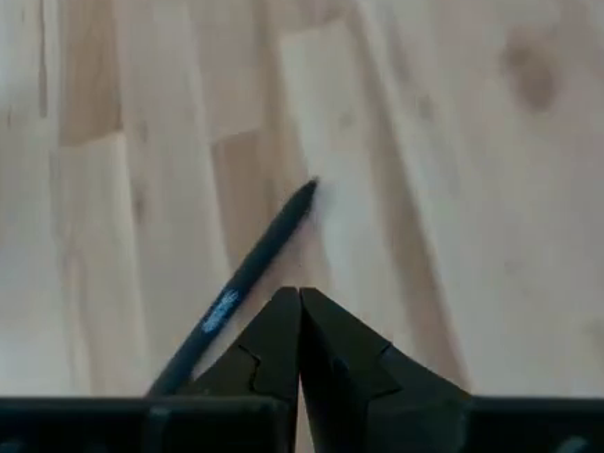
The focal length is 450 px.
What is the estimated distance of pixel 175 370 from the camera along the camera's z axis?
18.7 centimetres

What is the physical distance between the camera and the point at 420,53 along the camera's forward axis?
8.71 inches

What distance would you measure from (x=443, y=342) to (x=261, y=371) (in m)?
0.14

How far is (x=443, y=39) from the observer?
0.728 ft

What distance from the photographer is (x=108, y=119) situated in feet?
0.77

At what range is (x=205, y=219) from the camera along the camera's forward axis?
21.2cm

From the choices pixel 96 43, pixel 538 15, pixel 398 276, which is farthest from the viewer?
pixel 96 43

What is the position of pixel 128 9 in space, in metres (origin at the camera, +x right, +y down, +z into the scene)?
(-0.100, -0.125, 0.251)

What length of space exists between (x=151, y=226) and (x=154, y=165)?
1.26 inches

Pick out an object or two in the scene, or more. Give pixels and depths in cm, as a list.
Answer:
- black pen [250,269]: 19.5 cm

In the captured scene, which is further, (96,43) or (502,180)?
(96,43)

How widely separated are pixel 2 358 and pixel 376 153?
0.20 meters

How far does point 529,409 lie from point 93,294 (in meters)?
0.21

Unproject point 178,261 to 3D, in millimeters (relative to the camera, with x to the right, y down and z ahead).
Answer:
(-59, 16, 208)

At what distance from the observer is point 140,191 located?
0.22 metres

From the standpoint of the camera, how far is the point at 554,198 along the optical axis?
7.73 inches

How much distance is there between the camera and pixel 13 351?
20.5 cm

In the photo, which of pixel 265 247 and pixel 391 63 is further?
pixel 391 63
